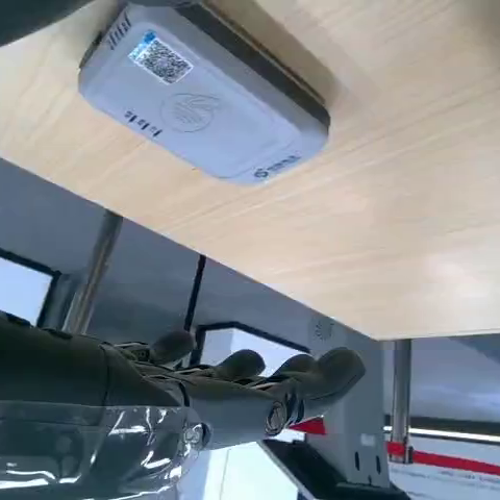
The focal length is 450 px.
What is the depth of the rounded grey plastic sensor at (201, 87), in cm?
22.8
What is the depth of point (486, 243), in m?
0.376
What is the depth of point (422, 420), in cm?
665.7
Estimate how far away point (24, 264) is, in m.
3.246
